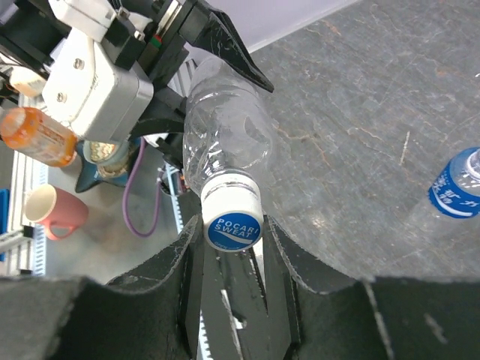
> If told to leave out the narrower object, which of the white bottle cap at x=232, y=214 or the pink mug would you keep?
the pink mug
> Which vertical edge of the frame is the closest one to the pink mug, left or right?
left
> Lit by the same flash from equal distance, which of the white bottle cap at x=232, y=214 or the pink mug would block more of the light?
the pink mug
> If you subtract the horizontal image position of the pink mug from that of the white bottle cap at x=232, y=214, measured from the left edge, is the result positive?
yes
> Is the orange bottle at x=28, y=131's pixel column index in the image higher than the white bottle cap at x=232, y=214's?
no
